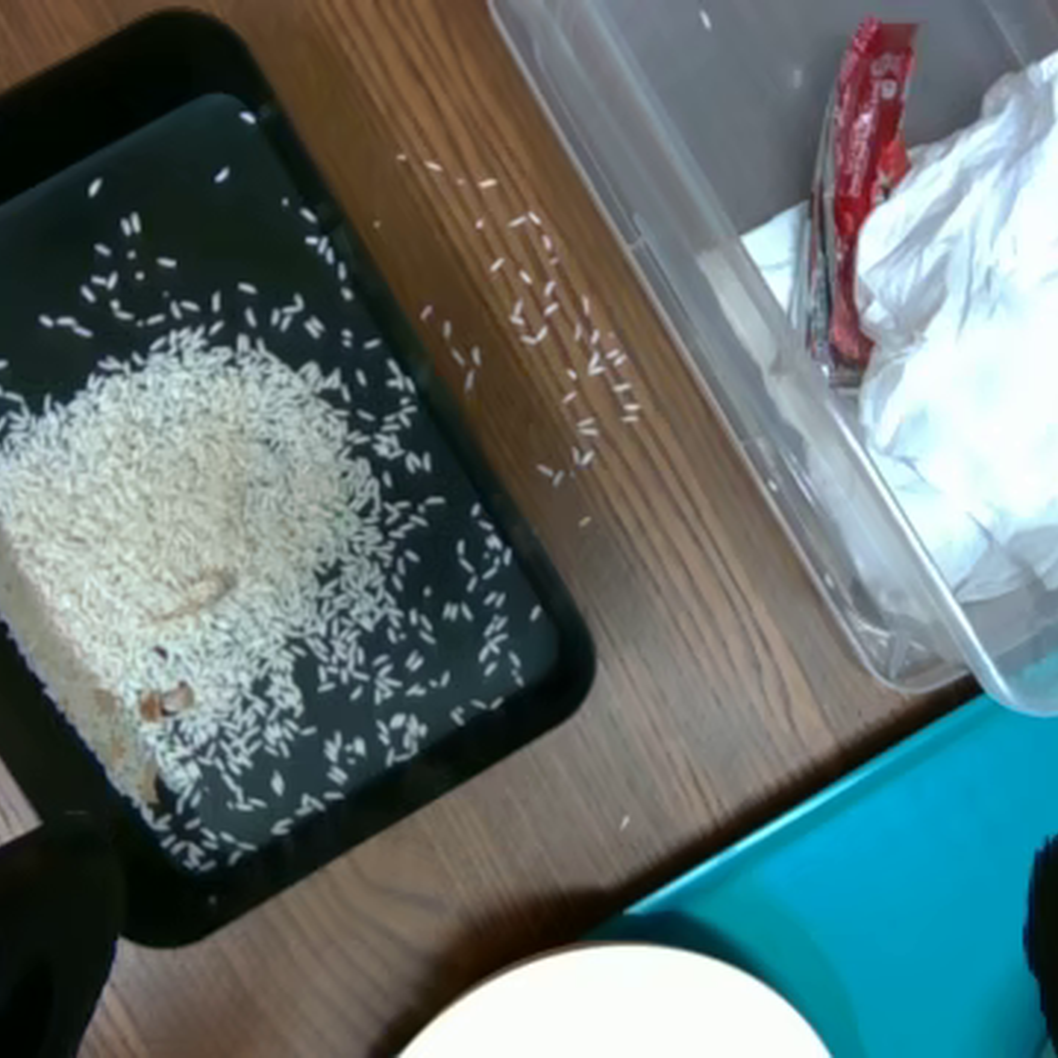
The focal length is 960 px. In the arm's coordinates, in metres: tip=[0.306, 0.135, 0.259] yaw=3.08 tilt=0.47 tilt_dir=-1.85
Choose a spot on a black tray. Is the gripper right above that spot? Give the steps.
Black tray: at (168, 89)
Where the gripper would land: (498, 624)
Error right in the image ≈ -0.119 m
Error up in the image ≈ 0.188 m
Image right, in the arm's axes = (cos(yaw), sin(yaw)) = (cos(3.08), sin(3.08)) = (-0.998, 0.062)
Image up, in the arm's axes = (-sin(yaw), cos(yaw)) = (-0.062, -0.998)
Move = error right · image right + error up · image up = -0.119 · (-0.998, 0.062) + 0.188 · (-0.062, -0.998) = (0.107, -0.195) m
Goal = tip + move = (0.306, 0.135) + (0.107, -0.195) = (0.413, -0.060) m
Distance to move = √(0.107² + (-0.195)²) = 0.222 m
Lined up (within 0.02 m)? 0.222 ≥ 0.02, so no
